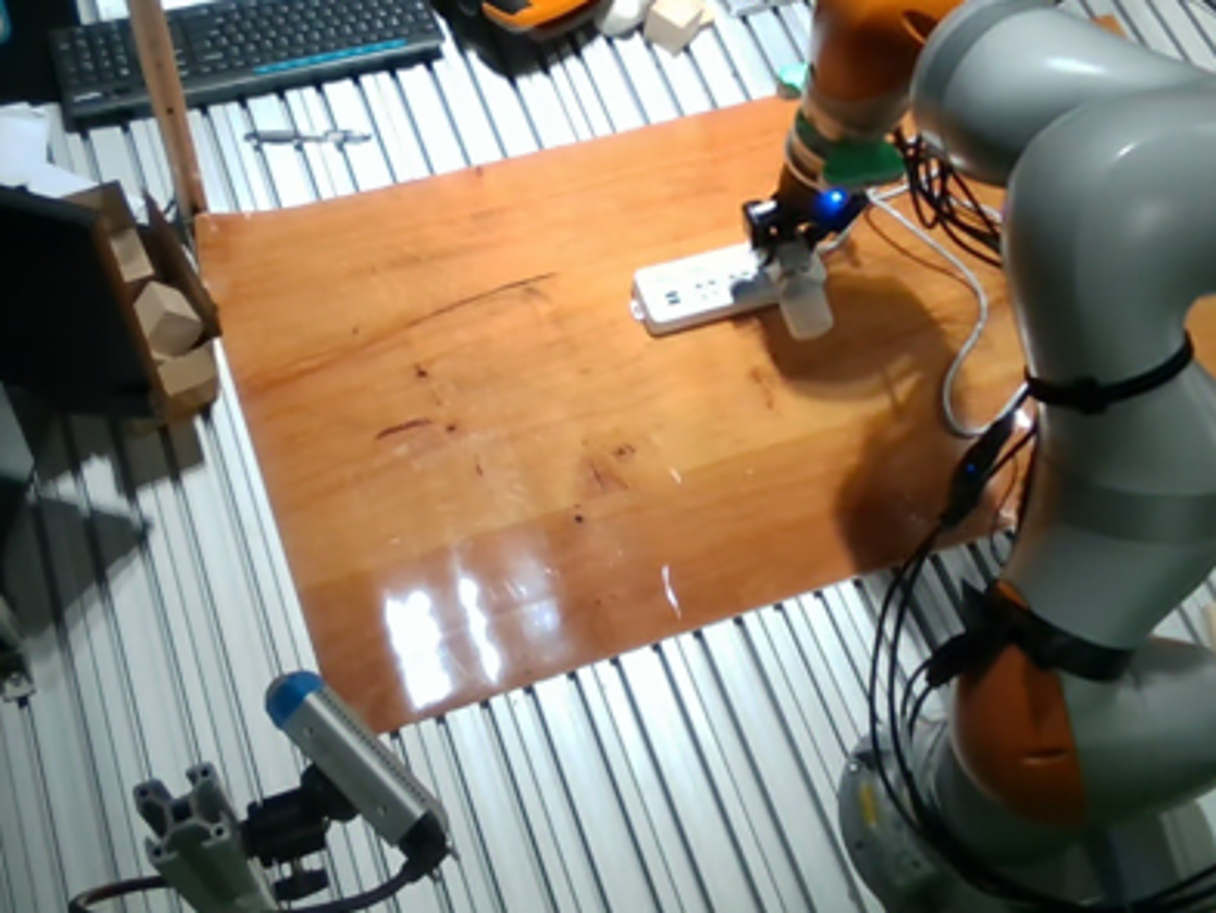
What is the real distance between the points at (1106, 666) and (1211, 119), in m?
0.359
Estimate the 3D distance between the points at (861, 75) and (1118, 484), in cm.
46.1
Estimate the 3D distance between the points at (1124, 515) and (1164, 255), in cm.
17.6
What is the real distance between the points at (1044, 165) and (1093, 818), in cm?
44.8
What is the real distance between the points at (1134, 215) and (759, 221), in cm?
62.5
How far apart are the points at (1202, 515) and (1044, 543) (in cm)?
10.1
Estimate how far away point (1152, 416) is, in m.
0.880
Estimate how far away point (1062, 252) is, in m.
0.846
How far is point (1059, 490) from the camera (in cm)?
94.0
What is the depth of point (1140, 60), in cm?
95.6
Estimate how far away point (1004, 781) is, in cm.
96.9
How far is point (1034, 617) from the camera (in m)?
0.951
